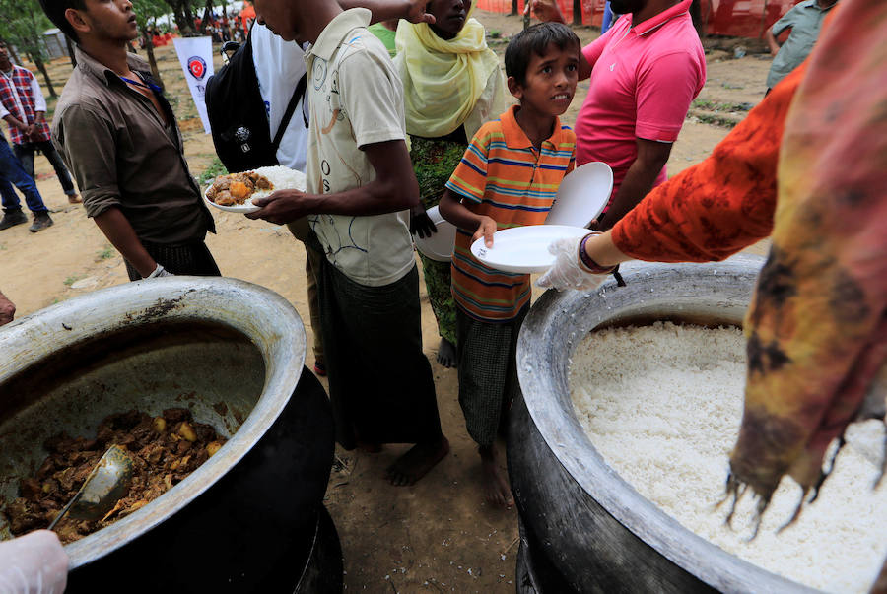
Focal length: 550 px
### Tell me how far it is between the metal ladle at (101, 488) and the plate of rice and curry at (251, 187). (Unit: mm)
773 mm

### Tell me the width of the white latex glove at (569, 269) in the real world. (Unit: mm)
106 mm

### hmm, the white plastic plate at (523, 247) or the black backpack at (243, 114), which one is actually larger
The black backpack

### Quick question, how long is the plate of rice and curry at (251, 187)? (Unit: mm)
267 mm

### what's the real distance the white latex glove at (569, 269) to the white plastic plate at (523, 247)
(Unit: mm)
197 mm

